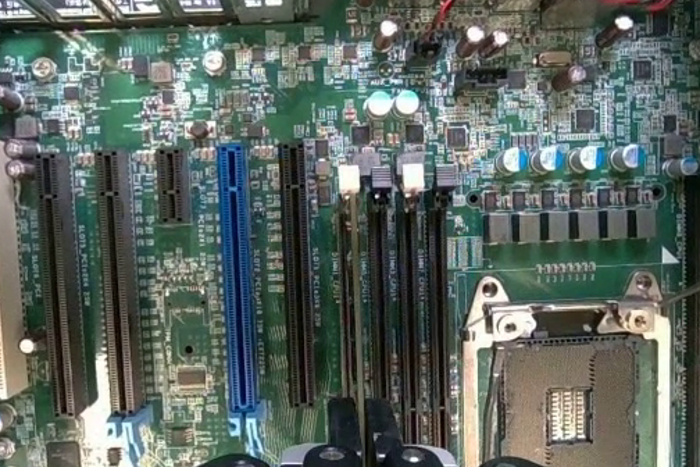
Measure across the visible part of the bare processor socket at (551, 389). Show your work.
Physical span ≈ 7.7 cm
Endpoints: (463, 389), (668, 389)
Apparent span = 668 - 463 = 205 px
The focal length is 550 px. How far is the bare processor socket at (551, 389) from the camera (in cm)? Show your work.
Depth = focal length * physical span / apparent span = 550 * 7.7 / 205 = 20.7 cm
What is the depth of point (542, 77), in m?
0.192
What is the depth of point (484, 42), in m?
0.185
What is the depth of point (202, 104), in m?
0.190
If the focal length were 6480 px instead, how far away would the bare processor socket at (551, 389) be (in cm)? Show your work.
Depth = focal length * physical span / apparent span = 6480 * 7.7 / 205 = 243.4 cm
